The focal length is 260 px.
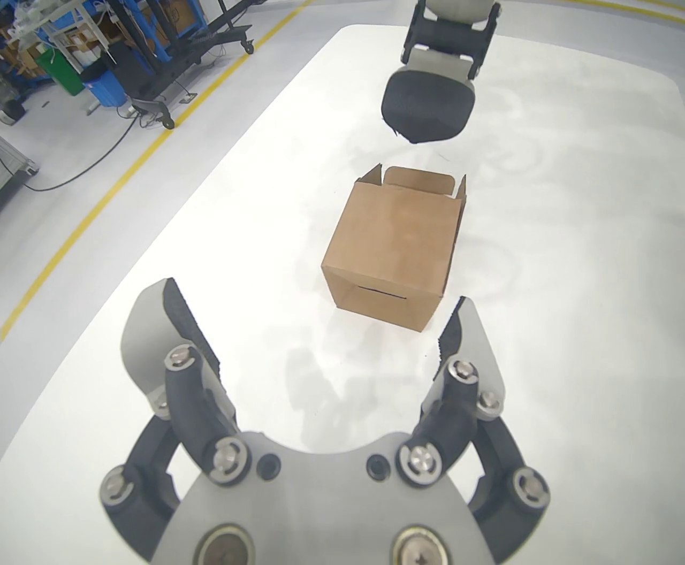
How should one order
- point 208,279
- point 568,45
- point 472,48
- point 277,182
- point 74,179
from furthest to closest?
point 74,179 > point 568,45 > point 277,182 > point 208,279 > point 472,48

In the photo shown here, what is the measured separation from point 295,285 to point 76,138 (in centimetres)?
304.7

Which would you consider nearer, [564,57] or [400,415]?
[400,415]

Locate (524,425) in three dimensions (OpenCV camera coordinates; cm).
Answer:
(14.7, 10.3, 18.1)

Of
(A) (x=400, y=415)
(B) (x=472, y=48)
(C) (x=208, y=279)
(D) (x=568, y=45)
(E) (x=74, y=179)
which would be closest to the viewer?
(B) (x=472, y=48)

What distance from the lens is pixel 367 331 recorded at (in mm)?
231

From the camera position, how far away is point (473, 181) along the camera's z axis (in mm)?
284

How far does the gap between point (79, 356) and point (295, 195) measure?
30.8 cm

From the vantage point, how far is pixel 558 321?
0.21 m

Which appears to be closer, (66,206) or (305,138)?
(305,138)

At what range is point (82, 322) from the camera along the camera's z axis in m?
1.11

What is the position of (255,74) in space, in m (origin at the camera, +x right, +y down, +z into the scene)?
(-0.524, -1.547, 1.785)

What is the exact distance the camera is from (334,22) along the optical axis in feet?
6.39

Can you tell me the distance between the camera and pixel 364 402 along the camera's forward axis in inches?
8.08

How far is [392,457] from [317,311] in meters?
0.19

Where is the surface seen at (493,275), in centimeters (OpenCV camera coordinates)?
(15.5, -1.1, 23.5)

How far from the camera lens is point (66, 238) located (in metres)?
1.43

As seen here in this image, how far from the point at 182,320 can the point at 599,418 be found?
28.4 cm

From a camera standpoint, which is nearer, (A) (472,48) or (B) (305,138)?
(A) (472,48)

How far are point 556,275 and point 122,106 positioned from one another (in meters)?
3.11

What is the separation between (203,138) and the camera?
60.81 inches

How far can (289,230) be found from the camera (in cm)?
29.5

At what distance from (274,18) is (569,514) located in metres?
3.48
